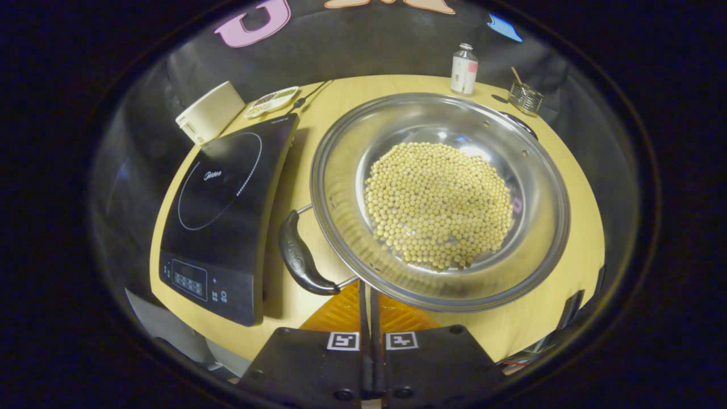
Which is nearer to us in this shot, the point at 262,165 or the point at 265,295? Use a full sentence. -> Measured from the camera, the closer of the point at 262,165 and the point at 265,295 is the point at 265,295.
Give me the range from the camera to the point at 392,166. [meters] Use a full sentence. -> The camera sees the point at 392,166 at a depth of 0.215 m.
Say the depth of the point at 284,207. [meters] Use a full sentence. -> The point at 284,207 appears at a camera distance of 0.232 m.
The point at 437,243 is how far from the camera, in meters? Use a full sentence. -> The point at 437,243 lies at roughly 0.170 m from the camera.
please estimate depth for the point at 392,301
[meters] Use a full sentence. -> The range from the camera to the point at 392,301 is 0.105 m.
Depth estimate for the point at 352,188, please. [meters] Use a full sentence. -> The point at 352,188 appears at a camera distance of 0.199 m.
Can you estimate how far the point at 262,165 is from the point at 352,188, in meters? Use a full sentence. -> The distance from the point at 352,188 to the point at 262,165 is 0.129 m.
